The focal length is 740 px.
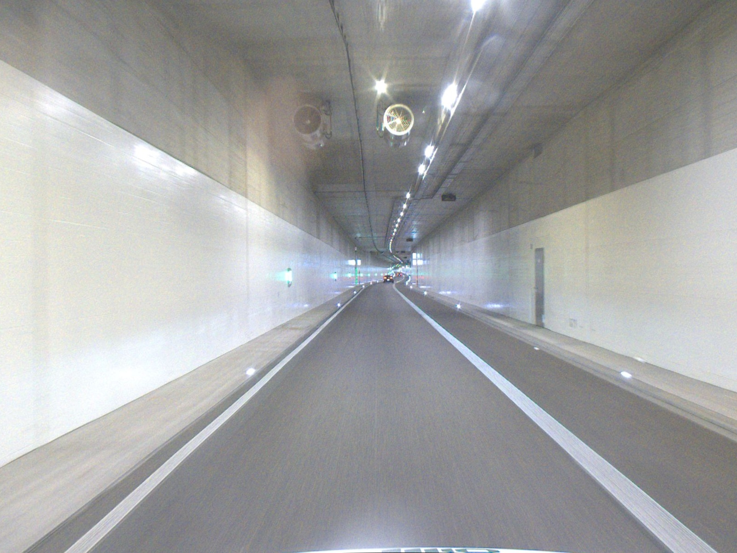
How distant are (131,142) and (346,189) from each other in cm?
2392

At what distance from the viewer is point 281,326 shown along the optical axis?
21.7 metres

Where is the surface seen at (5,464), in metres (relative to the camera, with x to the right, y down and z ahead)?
(-2.78, 1.37, 5.83)

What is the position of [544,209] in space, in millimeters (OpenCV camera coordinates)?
(4939, -1790, 20660)

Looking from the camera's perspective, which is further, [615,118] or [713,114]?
[615,118]

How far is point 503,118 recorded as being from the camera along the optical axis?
16.7 metres

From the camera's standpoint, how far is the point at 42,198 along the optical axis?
6.52 meters

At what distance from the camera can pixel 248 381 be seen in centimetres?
1077

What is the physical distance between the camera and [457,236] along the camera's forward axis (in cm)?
4367

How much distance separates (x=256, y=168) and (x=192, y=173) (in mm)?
6316

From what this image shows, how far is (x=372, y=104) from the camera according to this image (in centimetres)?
2059

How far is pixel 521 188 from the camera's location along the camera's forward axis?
78.6 ft

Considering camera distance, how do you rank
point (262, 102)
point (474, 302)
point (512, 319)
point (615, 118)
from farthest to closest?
1. point (474, 302)
2. point (512, 319)
3. point (262, 102)
4. point (615, 118)

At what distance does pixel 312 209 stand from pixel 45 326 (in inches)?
1023

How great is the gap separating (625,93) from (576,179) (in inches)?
144

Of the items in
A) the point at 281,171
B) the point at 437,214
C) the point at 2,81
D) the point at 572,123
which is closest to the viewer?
the point at 2,81

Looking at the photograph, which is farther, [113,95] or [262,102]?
[262,102]

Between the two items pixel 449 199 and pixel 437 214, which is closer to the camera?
pixel 449 199

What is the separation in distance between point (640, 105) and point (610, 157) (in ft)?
5.67

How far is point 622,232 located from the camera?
552 inches

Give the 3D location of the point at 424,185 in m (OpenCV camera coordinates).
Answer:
(2.22, -3.43, 29.35)

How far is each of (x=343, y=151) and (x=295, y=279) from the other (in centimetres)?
538

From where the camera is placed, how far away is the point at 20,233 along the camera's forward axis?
6.10m
